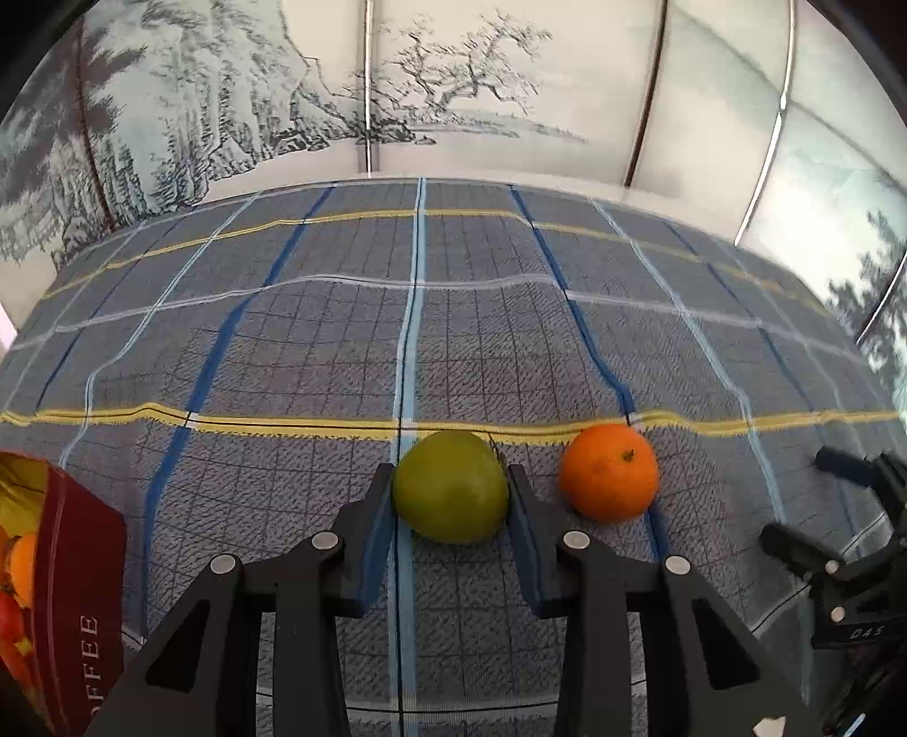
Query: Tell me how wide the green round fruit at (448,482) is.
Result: 34 mm
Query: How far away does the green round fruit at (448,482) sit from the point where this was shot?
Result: 95 mm
